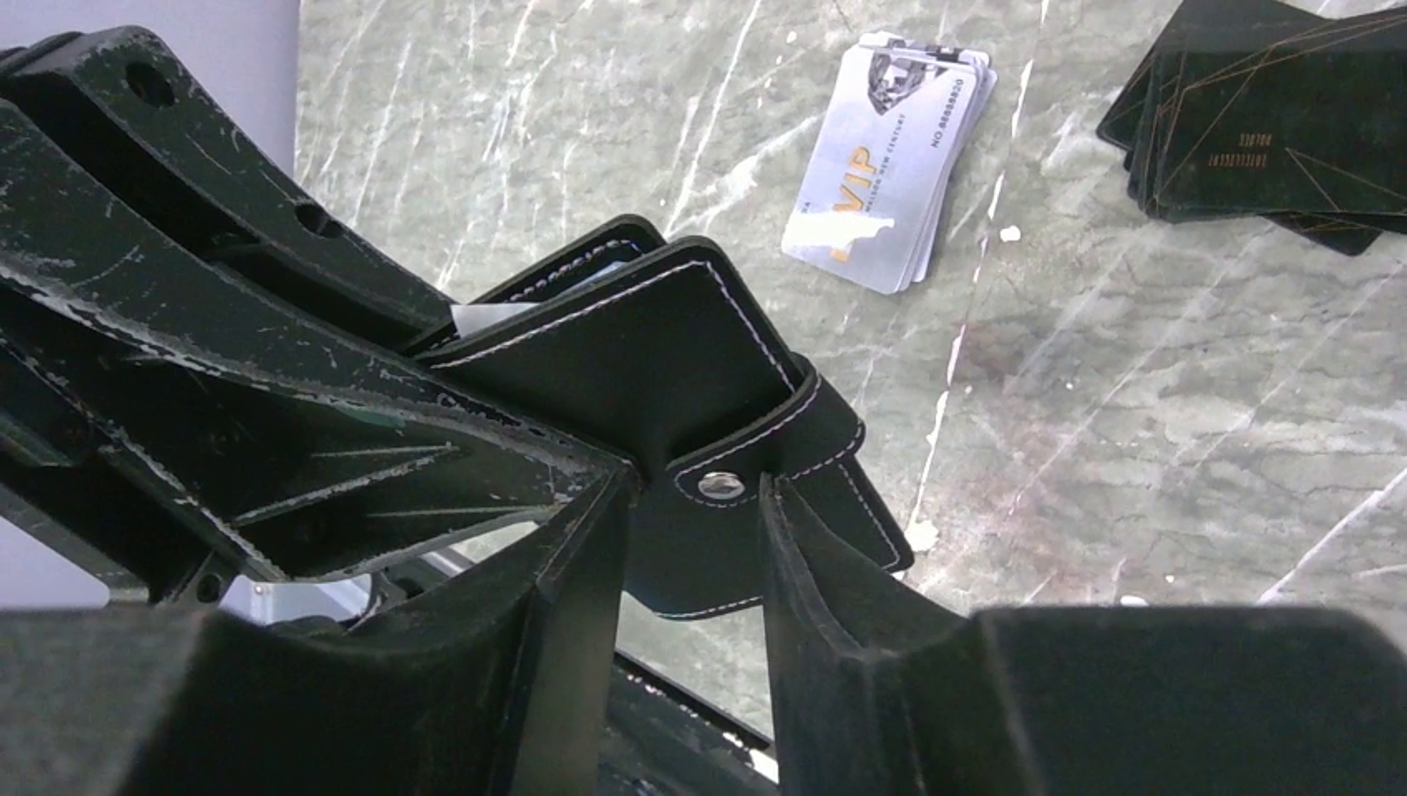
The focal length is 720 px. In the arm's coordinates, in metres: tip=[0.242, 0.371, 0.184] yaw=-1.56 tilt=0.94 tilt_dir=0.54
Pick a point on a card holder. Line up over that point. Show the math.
Card holder: at (691, 393)
Spot straight below the gripper: (693, 483)
Gap right in the image ~ 0.005 m
Gap up in the image ~ 0.019 m
Image right, in the arm's axes = (cos(yaw), sin(yaw)) = (cos(-1.56), sin(-1.56)) = (0.011, -1.000)
Image up, in the arm's axes = (-sin(yaw), cos(yaw)) = (1.000, 0.011)
Move = gap right * image right + gap up * image up = 0.005 * (0.011, -1.000) + 0.019 * (1.000, 0.011) = (0.019, -0.005) m
Goal = tip + move = (0.242, 0.371) + (0.019, -0.005) = (0.261, 0.366) m
Length of the move = sqrt(0.019**2 + (-0.005)**2) = 0.01965 m
Lined up to begin with (within 0.02 m)? 0.01965 < 0.02, so yes
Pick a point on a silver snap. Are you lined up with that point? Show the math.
Silver snap: at (720, 485)
Spot straight below the gripper: (693, 483)
Gap right in the image ~ 0.004 m
Gap up in the image ~ -0.001 m
Image right, in the arm's axes = (cos(yaw), sin(yaw)) = (cos(-1.56), sin(-1.56)) = (0.011, -1.000)
Image up, in the arm's axes = (-sin(yaw), cos(yaw)) = (1.000, 0.011)
Move = gap right * image right + gap up * image up = 0.004 * (0.011, -1.000) + (-0.001) * (1.000, 0.011) = (-0.001, -0.004) m
Goal = tip + move = (0.242, 0.371) + (-0.001, -0.004) = (0.241, 0.367) m
Length of the move = sqrt((-0.001)**2 + (-0.004)**2) = 0.004 m
Lined up (within 0.02 m)? 0.004 < 0.02, so yes
